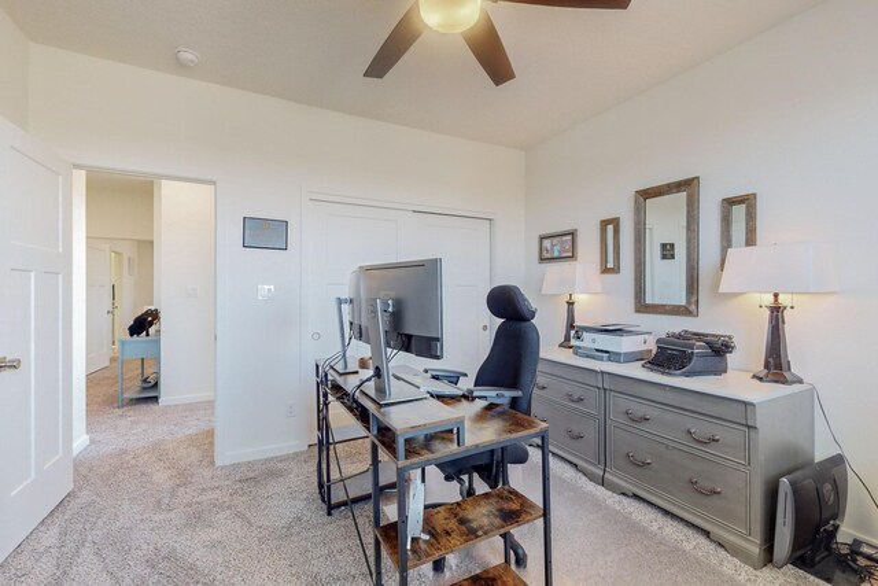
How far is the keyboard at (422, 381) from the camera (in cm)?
181.0
